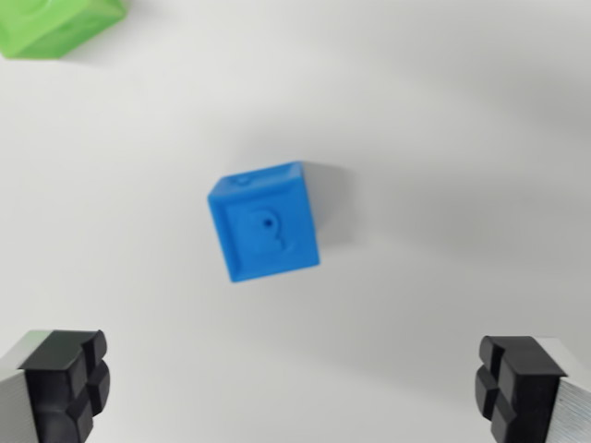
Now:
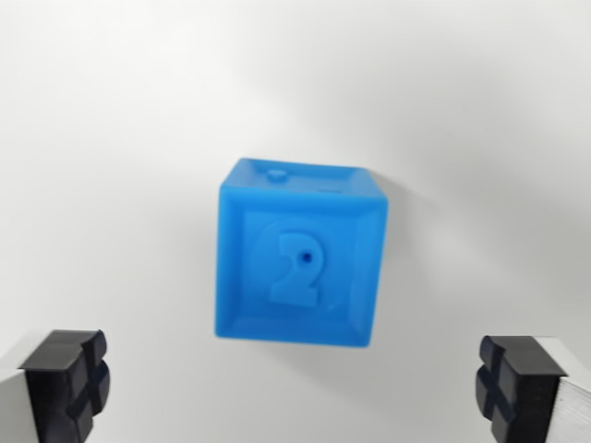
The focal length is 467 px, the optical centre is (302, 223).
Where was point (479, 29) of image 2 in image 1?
[339, 57]
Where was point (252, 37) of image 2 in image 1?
[206, 104]
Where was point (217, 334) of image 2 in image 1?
[232, 280]
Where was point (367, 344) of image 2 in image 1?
[318, 263]
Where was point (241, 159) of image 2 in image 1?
[221, 177]
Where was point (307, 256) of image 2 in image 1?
[269, 222]
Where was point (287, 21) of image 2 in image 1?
[224, 89]
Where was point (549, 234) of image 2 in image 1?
[430, 168]
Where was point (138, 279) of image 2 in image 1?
[183, 269]
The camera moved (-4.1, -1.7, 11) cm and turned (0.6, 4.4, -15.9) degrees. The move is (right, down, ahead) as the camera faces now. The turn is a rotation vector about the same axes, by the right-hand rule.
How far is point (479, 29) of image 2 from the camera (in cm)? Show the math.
Same point in image 1: (339, 57)
Lens distortion: small
Corrected for the turn = (339, 57) rotated by (-0.6, -4.4, 15.9) degrees = (346, 75)
Parallax in x = 346 − 479 = -133 px
Pixels from centre = 346 − 302 = 44 px
Depth = (focal length × move right − pixels from centre × move ahead) / parallax = (467 × (-4.1) − 44 × 11) / (-133) = (-1914.7 − 484) / (-133) = -2398.7 / (-133) = 18.0 cm
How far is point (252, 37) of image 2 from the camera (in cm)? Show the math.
Same point in image 1: (206, 104)
Lens distortion: small
Corrected for the turn = (206, 104) rotated by (-0.6, -4.4, 15.9) degrees = (205, 80)
Parallax in x = 205 − 252 = -47 px
Pixels from centre = 205 − 302 = -97 px
Depth = (focal length × move right − pixels from centre × move ahead) / parallax = (467 × (-4.1) − (-97) × 11) / (-47) = (-1914.7 − (-1067)) / (-47) = -847.7 / (-47) = 18.0 cm
